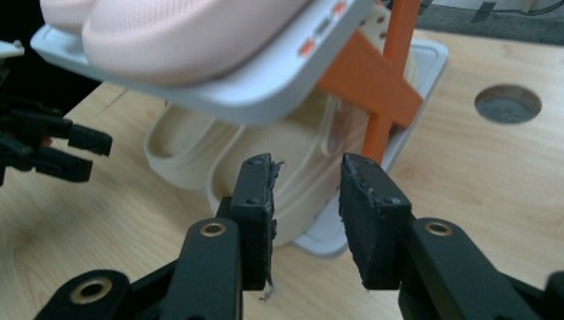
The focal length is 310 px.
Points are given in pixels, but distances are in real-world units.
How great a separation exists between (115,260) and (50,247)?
0.100 m

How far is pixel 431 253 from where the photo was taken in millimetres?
63

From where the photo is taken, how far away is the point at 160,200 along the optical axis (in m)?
0.336

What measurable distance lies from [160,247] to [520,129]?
1.119 ft

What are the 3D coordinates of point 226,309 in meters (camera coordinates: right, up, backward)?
(-0.009, -0.025, -0.051)

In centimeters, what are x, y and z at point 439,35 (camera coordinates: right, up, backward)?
(18.2, 14.4, -35.9)

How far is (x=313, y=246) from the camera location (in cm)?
24.3

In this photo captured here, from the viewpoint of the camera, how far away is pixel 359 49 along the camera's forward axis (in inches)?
6.42

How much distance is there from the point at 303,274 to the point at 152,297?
194 millimetres

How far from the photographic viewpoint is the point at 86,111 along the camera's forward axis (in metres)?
0.496

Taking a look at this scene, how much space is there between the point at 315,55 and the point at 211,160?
19.1 centimetres

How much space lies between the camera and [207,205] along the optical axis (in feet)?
1.027

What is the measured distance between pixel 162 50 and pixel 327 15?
68 mm

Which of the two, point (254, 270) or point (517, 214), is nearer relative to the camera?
point (254, 270)

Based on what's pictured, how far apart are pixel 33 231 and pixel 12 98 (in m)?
0.166

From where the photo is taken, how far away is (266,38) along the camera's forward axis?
0.129 meters

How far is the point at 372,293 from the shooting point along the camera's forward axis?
0.222 metres

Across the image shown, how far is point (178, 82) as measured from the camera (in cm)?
12.9

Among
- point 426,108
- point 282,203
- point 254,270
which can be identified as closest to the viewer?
point 254,270

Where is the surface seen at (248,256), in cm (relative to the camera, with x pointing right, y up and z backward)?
(-0.8, -2.4, -7.8)

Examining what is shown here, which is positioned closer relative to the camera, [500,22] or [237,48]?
[237,48]

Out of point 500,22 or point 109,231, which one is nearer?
point 109,231

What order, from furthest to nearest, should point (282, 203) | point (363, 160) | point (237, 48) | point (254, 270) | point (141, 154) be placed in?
point (141, 154), point (282, 203), point (237, 48), point (363, 160), point (254, 270)
